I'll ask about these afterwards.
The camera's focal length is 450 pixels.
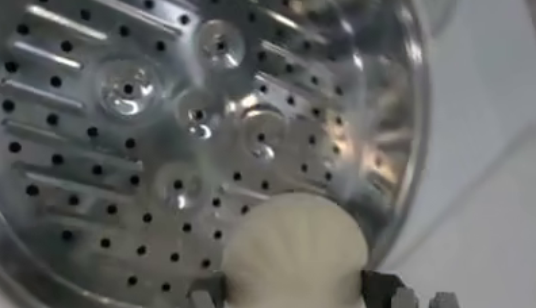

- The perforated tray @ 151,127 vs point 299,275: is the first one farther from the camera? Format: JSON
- {"estimate": true}
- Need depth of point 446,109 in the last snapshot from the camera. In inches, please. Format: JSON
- {"estimate_in": 23.2}
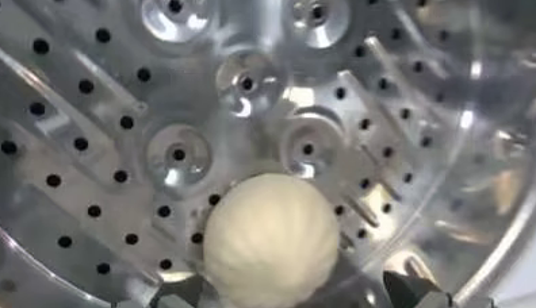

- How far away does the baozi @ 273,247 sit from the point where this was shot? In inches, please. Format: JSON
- {"estimate_in": 8.6}
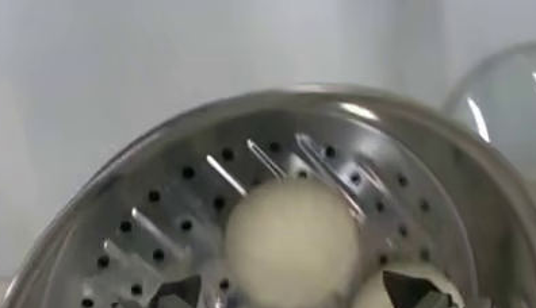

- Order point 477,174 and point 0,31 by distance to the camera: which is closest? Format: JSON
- {"estimate": "point 477,174"}
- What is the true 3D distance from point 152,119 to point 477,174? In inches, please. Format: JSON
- {"estimate_in": 10.8}
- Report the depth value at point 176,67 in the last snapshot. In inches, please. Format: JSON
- {"estimate_in": 16.0}
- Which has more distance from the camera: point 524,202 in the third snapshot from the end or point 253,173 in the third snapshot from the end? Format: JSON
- {"estimate": "point 524,202 in the third snapshot from the end"}
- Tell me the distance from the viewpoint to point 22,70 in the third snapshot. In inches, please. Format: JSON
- {"estimate_in": 14.8}
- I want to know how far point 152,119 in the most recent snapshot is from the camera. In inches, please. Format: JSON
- {"estimate_in": 15.9}
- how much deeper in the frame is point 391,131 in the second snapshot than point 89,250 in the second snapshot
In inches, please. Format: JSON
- {"estimate_in": 1.4}
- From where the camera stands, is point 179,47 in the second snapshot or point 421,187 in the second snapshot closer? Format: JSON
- {"estimate": "point 179,47 in the second snapshot"}
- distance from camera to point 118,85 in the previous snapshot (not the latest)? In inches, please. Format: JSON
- {"estimate_in": 8.6}
